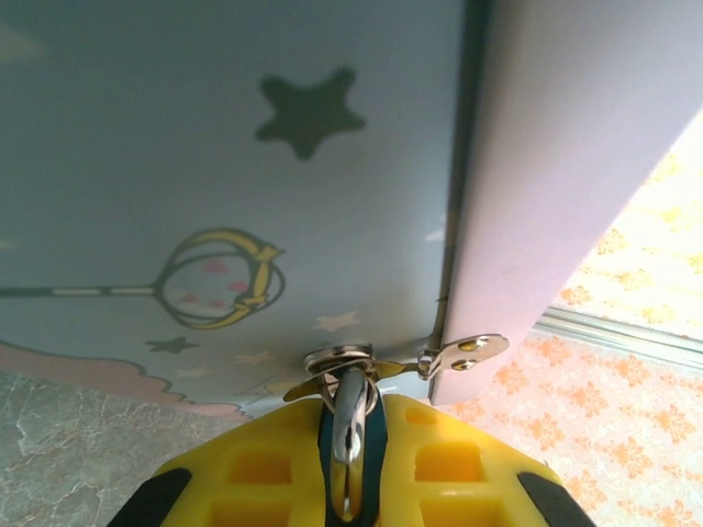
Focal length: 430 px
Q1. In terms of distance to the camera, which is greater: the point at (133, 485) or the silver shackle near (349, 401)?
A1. point at (133, 485)

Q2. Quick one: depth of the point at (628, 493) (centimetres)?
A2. 62.5

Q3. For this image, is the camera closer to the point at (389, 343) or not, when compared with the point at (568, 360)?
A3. yes

